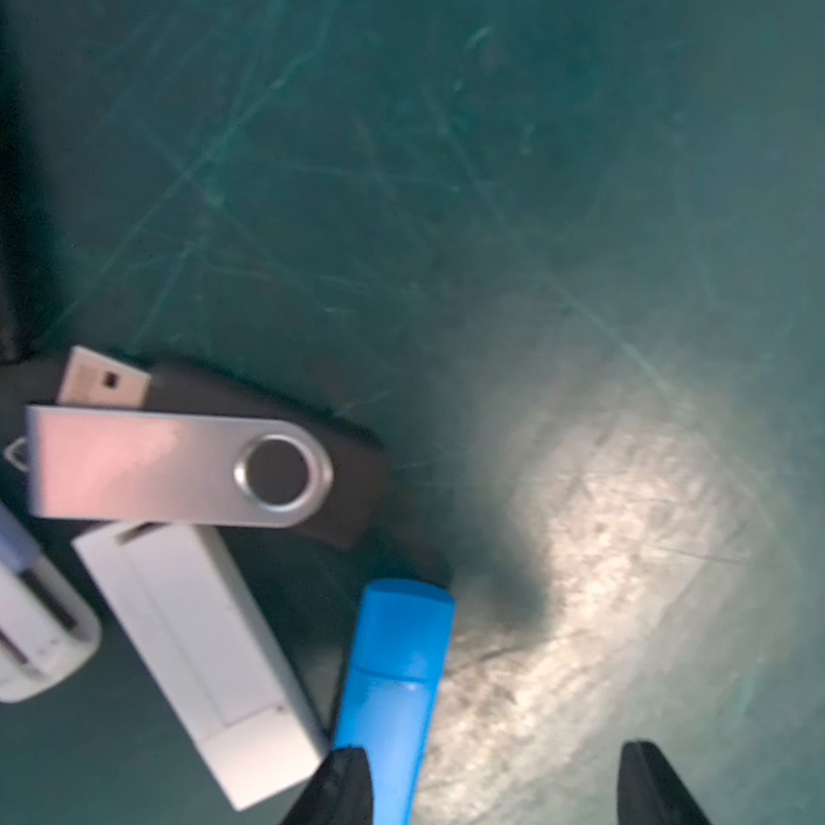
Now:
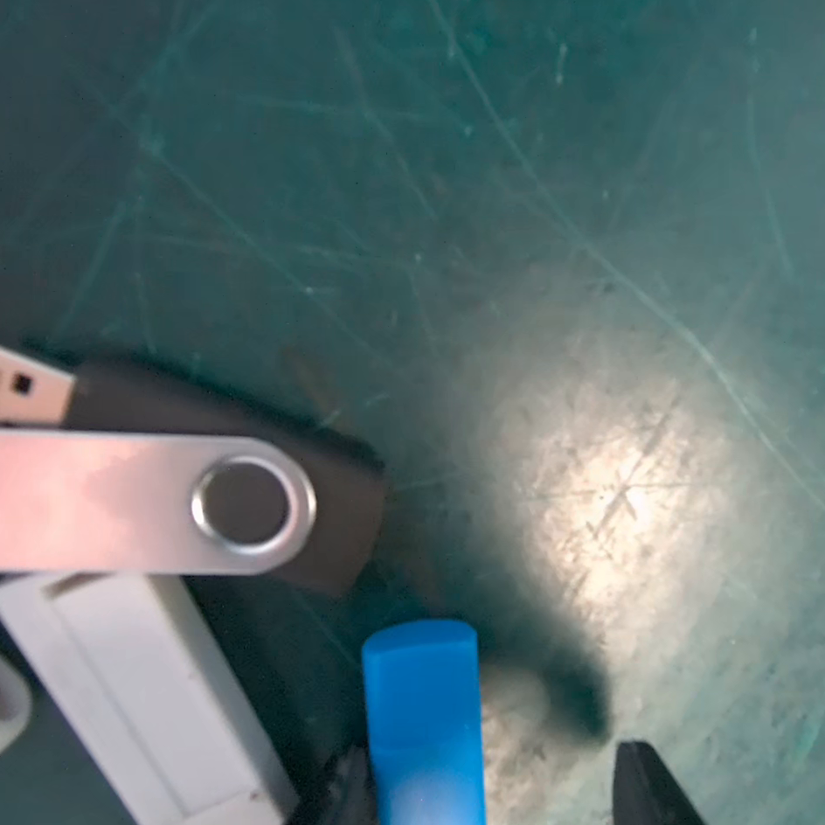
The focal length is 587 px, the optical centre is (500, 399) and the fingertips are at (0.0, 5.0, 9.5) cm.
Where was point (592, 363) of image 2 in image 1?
[552, 372]
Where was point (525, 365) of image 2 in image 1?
[499, 372]
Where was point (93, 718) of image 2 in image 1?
[152, 641]
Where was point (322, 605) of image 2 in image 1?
[330, 559]
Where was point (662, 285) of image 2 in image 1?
[609, 310]
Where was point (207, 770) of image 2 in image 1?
[242, 688]
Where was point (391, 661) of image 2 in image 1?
[385, 608]
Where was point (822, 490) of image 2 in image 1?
[749, 481]
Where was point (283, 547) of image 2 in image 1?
[305, 507]
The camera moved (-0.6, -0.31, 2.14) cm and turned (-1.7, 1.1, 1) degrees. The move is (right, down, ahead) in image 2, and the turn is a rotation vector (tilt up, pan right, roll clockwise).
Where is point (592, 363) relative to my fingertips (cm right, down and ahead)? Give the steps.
Match in image 1: (552, 372)
Lens distortion: small
With the camera's turn undone = (552, 372) rotated by (1.7, -1.1, -1) degrees = (540, 354)
Parallax in x = 540 - 592 = -52 px
Pixels from centre = 540 - 500 = 40 px
Depth = (focal length * move right - pixels from centre * move ahead) / parallax = (587 * (-0.6) - 40 * 2.14) / (-52) = (-352.2 - 85.6) / (-52) = -437.8 / (-52) = 8.4 cm
Right of the camera = (x - centre x) * depth / focal length = (592 - 500) * 8.4 / 587 = 1.3 cm
Down from the camera = (y - centre y) * depth / focal length = (363 - 399) * 8.4 / 587 = -0.5 cm
From the fingertips = (right, down, depth) - fingertips = (1.3, -0.5, 8.4) - (0.0, 5.0, 9.5) = (1.3, -5.5, -1.1) cm
Would closing now pinch that exact spot? no
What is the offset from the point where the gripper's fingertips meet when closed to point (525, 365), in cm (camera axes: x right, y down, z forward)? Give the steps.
Match in image 1: (499, 372)
Lens distortion: small
With the camera's turn undone = (499, 372) rotated by (1.7, -1.1, -1) degrees = (487, 355)
Parallax in x = 487 - 525 = -38 px
Pixels from centre = 487 - 500 = -13 px
Depth = (focal length * move right - pixels from centre * move ahead) / parallax = (587 * (-0.6) - (-13) * 2.14) / (-38) = (-352.2 - (-27.82)) / (-38) = -324.38 / (-38) = 8.5 cm
Right of the camera = (x - centre x) * depth / focal length = (525 - 500) * 8.5 / 587 = 0.4 cm
Down from the camera = (y - centre y) * depth / focal length = (365 - 399) * 8.5 / 587 = -0.5 cm
From the fingertips = (right, down, depth) - fingertips = (0.4, -0.5, 8.5) - (0.0, 5.0, 9.5) = (0.4, -5.5, -1.0) cm
Would closing now pinch that exact spot? no
